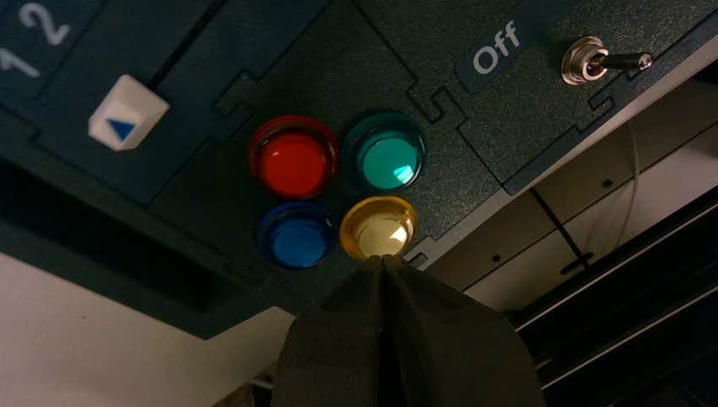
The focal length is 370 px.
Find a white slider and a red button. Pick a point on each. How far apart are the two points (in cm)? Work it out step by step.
White slider: pixel (128, 113), depth ~ 10.0 cm
Red button: pixel (293, 158), depth ~ 12.2 cm
Offset across the image ~ 4.2 cm
Depth offset = 12.2 - 10.0 = 2.2 cm
Straight-line distance = sqrt(offset across the image**2 + depth offset**2) = sqrt(4.2**2 + 2.2**2) = 4.7 cm
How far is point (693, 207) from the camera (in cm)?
31.1
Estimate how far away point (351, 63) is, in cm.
11.7
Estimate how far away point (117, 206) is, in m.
0.13
